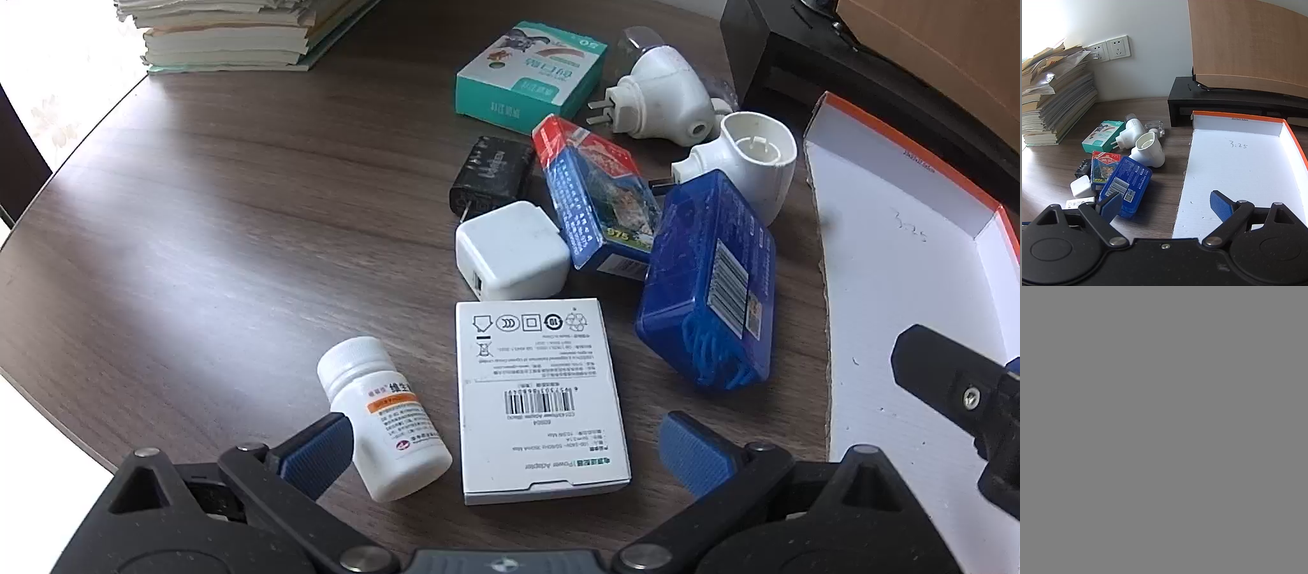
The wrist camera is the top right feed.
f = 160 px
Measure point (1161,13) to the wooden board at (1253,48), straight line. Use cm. 30.9 centimeters.
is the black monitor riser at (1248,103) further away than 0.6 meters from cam No.
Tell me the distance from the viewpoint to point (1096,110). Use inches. 22.8 inches.
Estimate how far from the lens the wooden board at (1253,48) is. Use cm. 33.6 centimeters.
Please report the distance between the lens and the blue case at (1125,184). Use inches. 9.3 inches.
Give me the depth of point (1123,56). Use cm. 52.8 centimeters.
